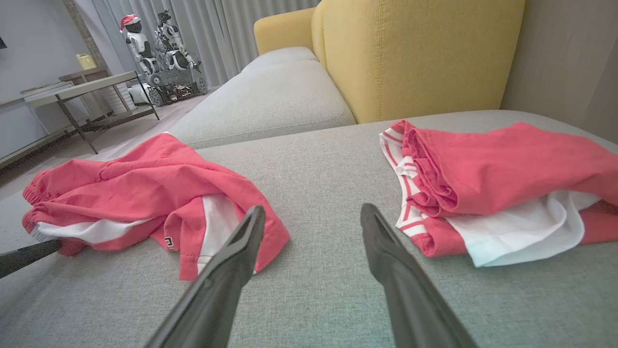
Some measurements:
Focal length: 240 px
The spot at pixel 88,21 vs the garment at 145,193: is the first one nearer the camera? nope
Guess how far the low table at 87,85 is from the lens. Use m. Around 1.658 m.
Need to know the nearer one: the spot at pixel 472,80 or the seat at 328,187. The seat at 328,187 is the nearer one.
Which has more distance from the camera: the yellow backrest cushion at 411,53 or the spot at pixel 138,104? The spot at pixel 138,104 is deeper.
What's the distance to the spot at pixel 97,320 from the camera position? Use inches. Around 6.9 in.
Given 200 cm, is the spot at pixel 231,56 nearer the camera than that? nope
